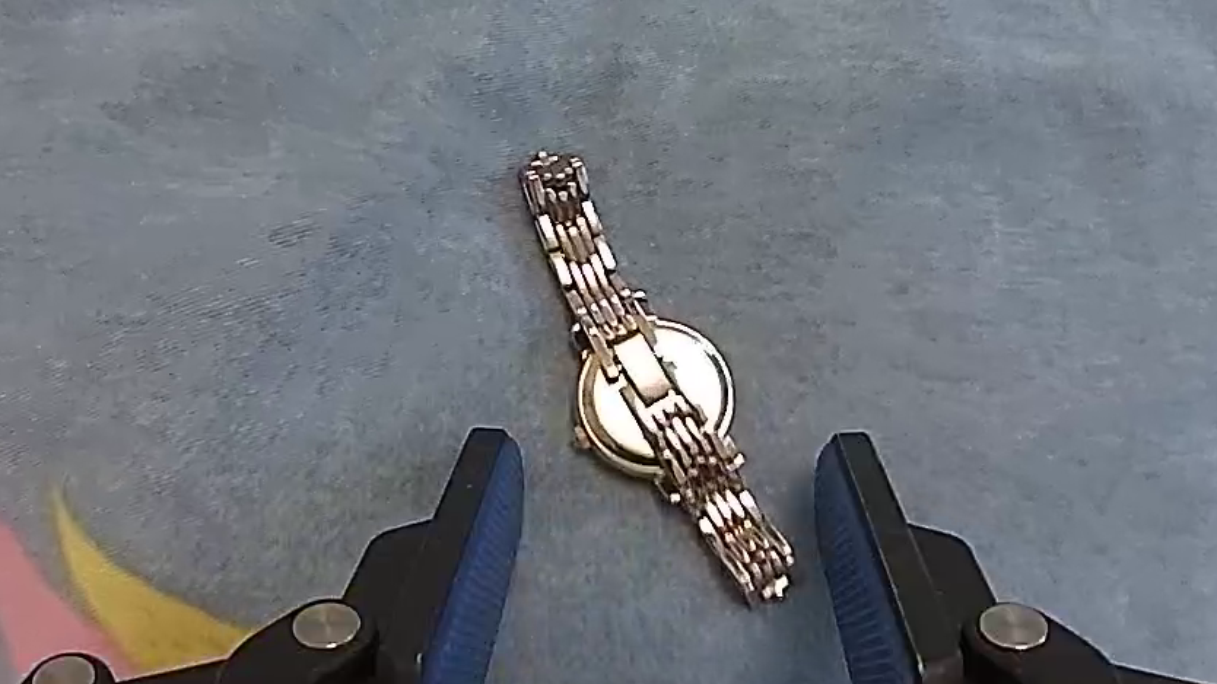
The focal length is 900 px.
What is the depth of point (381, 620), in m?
0.077
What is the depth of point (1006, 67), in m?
0.156
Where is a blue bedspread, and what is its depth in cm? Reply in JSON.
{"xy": [19, 82], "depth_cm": 12.8}
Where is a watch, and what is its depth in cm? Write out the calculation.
Pixel: (651, 391)
Edge pixels: (565, 154), (698, 537)
Apparent size = sqrt((698 - 565)^2 + (537 - 154)^2) = 405 px
Real size ≈ 6.1 cm
Distance = focal length * real size / apparent size = 900 * 6.1 / 405 = 13.6 cm
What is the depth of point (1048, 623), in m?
0.076
